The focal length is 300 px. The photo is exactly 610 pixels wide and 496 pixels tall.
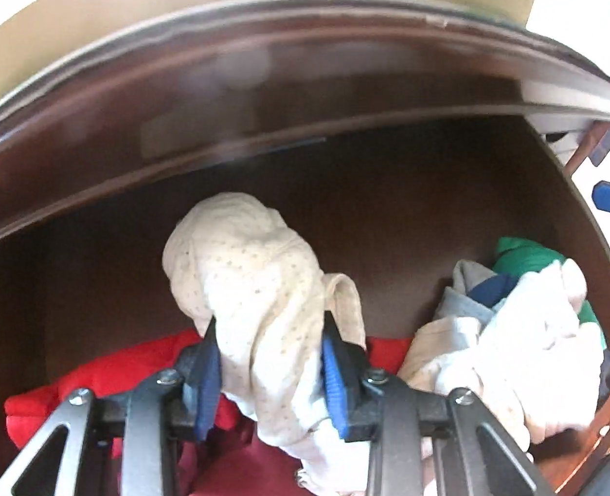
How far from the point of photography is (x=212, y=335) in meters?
0.092

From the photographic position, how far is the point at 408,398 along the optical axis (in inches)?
2.54

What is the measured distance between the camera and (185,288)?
0.107m

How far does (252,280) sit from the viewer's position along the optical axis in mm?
95

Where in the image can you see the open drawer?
[451,183]

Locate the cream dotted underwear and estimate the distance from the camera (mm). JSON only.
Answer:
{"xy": [251, 282], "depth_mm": 95}

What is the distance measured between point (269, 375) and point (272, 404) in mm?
11

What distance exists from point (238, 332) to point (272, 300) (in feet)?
0.049

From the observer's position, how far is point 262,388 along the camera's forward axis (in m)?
0.086

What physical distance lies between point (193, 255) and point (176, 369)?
0.153 ft

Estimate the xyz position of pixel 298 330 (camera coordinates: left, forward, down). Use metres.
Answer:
(0.002, 0.092, 0.026)

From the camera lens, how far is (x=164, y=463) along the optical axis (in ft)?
0.143

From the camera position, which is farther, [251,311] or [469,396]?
[251,311]

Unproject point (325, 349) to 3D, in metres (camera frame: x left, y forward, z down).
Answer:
(-0.007, 0.090, 0.032)

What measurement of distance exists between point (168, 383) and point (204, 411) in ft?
0.041

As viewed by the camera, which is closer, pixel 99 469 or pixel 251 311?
pixel 99 469

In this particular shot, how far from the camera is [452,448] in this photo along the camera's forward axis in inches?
2.09

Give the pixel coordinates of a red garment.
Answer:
[119, 378]

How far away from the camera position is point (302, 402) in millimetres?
85

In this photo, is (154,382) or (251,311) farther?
(251,311)
